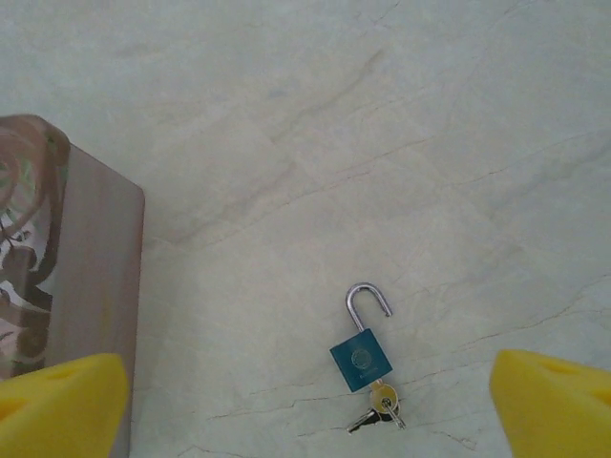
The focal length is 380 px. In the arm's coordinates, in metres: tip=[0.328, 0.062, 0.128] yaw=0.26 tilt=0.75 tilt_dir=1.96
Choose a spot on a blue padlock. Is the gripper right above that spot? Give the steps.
Blue padlock: at (361, 360)
Going straight down, the gripper lands at: (332, 354)
Gap right in the picture ≈ 0.015 m
Gap up in the picture ≈ -0.003 m
Picture right, in the arm's axes = (cos(yaw), sin(yaw)) = (cos(0.26), sin(0.26)) = (0.966, 0.257)
Picture up, in the arm's axes = (-sin(yaw), cos(yaw)) = (-0.257, 0.966)
Move = gap right * picture right + gap up * picture up = 0.015 * (0.966, 0.257) + (-0.003) * (-0.257, 0.966) = (0.015, 0.001) m
Target = tip + move = (0.328, 0.062) + (0.015, 0.001) = (0.343, 0.063) m
Length of the move = sqrt(0.015^2 + 0.001^2) = 0.015 m
Lined up (within 0.02 m)? 0.015 < 0.02, so yes
